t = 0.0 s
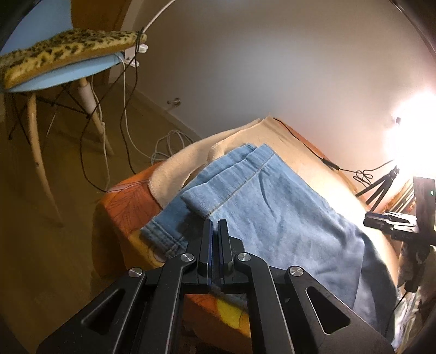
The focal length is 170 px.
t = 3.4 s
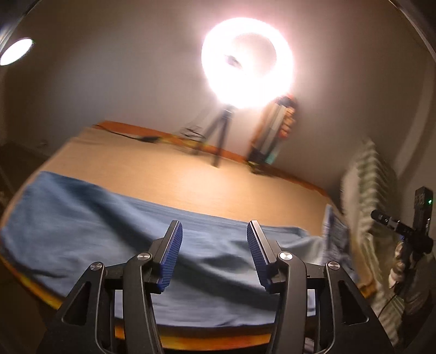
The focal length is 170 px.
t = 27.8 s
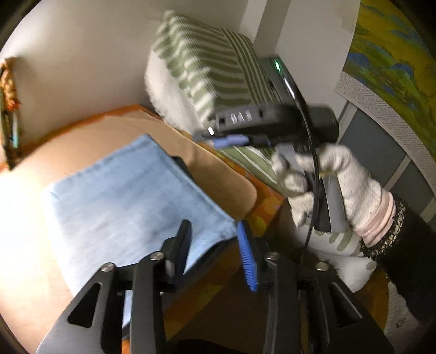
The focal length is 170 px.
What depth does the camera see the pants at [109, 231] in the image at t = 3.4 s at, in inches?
I'd say 9.4 inches.
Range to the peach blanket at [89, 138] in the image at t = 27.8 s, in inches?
Roughly 14.2 inches.
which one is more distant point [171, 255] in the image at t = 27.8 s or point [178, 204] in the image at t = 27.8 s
Point [178, 204] in the image at t = 27.8 s, I'd say.
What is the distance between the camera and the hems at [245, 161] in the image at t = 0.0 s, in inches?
It's about 9.0 inches away.
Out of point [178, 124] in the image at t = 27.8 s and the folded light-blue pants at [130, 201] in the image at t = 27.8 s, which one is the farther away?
The farther one is point [178, 124] in the image at t = 27.8 s.
